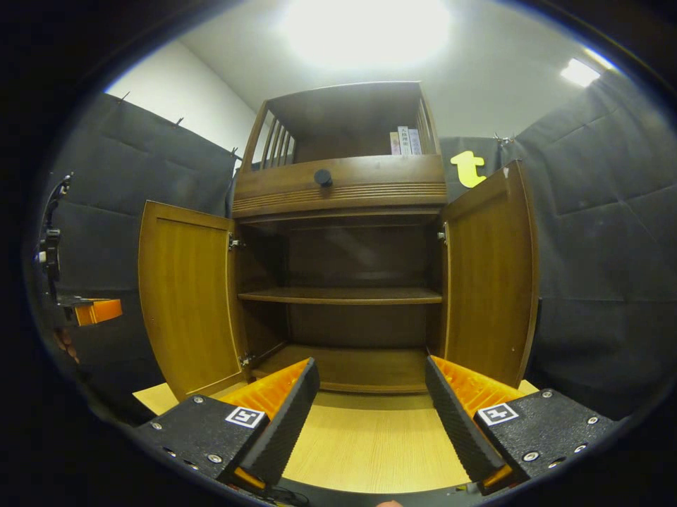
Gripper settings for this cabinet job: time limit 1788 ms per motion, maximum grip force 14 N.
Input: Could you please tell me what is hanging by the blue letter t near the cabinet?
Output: The letter t is yellow, not blue.
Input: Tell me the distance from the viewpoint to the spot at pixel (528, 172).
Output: As far as I can tell, the spot at pixel (528, 172) is 72.4 centimeters from the camera.
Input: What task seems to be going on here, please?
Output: Possibly opening or closing the cabinet doors.
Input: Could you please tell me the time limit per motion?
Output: 1788 ms
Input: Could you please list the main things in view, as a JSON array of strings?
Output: ["wooden cabinet", "cabinet doors", "shelf", "drawer", "dark round knob", "books", "yellow letter t", "dark curtains", "ceiling light", "light wooden tabletop", "black and orange gripper jaws"]
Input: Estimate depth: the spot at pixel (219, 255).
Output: The spot at pixel (219, 255) sits 50.4 centimeters from the camera.
